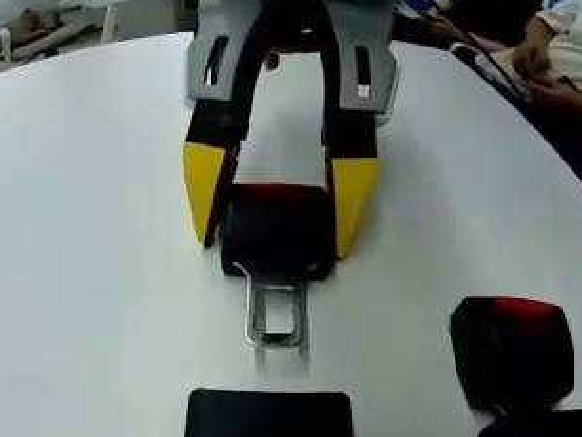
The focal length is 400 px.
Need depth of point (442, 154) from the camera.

29.1 cm

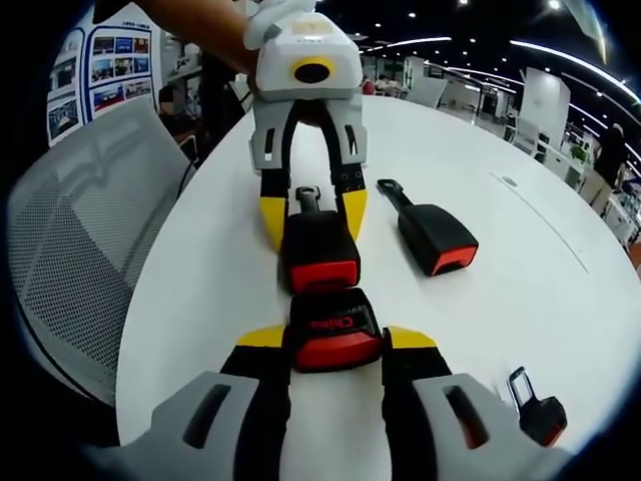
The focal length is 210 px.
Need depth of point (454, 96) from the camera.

408.5 cm

